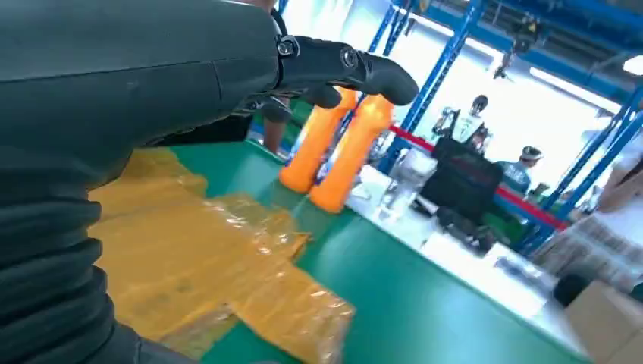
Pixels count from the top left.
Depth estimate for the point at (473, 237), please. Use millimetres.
951 mm
